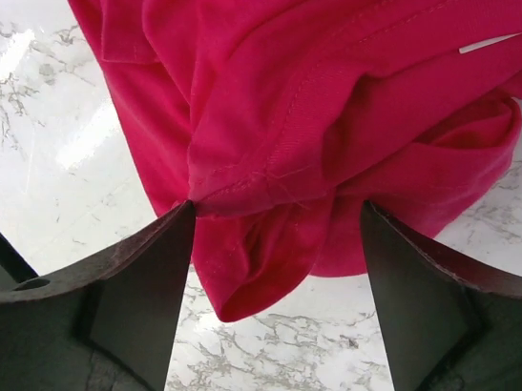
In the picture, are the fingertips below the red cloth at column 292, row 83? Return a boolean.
True

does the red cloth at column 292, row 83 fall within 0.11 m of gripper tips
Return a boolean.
True

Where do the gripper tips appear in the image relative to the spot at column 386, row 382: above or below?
Above

